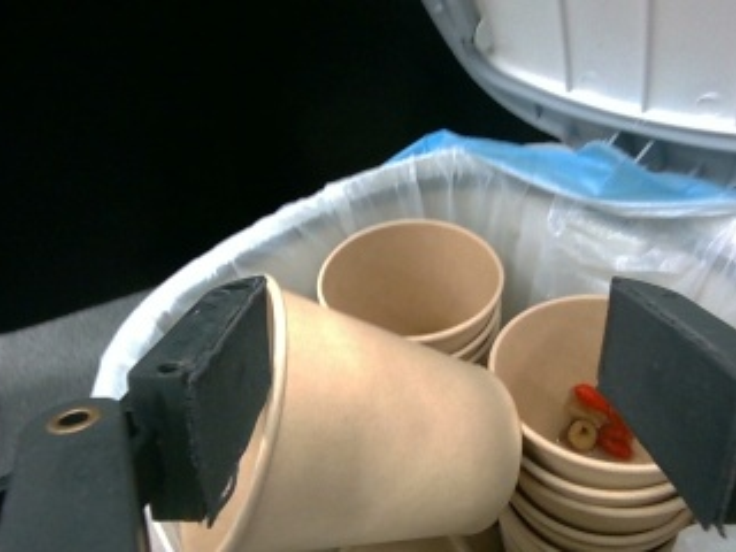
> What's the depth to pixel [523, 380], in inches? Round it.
Looks like 8 inches.
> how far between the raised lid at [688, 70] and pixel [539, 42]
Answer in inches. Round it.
About 2 inches.
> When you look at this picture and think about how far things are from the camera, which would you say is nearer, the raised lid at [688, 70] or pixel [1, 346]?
The nearer one is the raised lid at [688, 70].
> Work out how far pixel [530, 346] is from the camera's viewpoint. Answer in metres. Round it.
Its depth is about 0.19 metres.
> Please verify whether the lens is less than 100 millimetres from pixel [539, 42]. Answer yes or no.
No.
